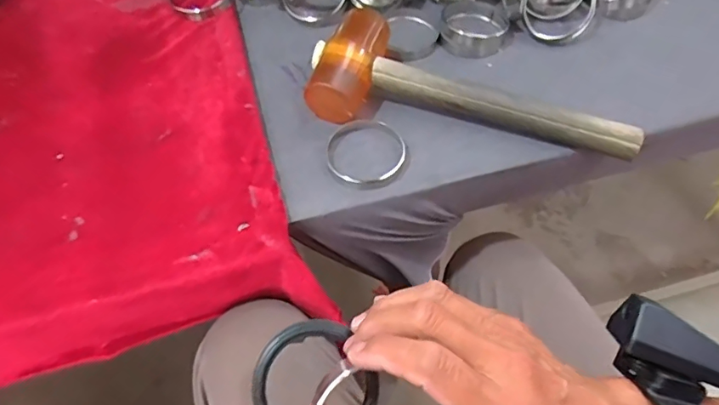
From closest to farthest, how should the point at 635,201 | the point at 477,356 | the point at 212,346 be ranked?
the point at 477,356 < the point at 212,346 < the point at 635,201

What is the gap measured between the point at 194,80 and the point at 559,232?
1.02 metres

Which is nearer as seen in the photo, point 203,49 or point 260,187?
point 260,187

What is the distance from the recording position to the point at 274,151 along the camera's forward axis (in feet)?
1.55

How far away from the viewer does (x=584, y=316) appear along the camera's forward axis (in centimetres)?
51.9

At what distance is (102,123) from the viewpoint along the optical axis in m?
0.48

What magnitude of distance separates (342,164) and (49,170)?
0.26 m

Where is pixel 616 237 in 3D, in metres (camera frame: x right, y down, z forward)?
(0.625, 0.086, 1.244)

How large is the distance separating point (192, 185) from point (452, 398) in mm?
297

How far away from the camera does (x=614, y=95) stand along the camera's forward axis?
0.59 m

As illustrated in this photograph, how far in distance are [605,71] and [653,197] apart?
0.79 metres

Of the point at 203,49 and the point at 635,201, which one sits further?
the point at 635,201

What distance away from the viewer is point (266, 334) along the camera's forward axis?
0.44 metres

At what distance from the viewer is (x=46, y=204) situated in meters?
0.43

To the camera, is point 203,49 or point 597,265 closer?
point 203,49

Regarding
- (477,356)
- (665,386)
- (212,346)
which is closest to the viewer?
(477,356)

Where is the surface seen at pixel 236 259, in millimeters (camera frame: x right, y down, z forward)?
(-96, 45, 399)

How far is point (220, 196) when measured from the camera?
1.414ft

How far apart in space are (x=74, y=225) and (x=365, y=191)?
0.794 ft

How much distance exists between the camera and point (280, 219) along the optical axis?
1.375 ft

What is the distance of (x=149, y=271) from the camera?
396mm

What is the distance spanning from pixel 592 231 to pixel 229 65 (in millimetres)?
1041

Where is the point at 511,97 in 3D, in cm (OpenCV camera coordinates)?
(13.4, -9.3, 45.2)
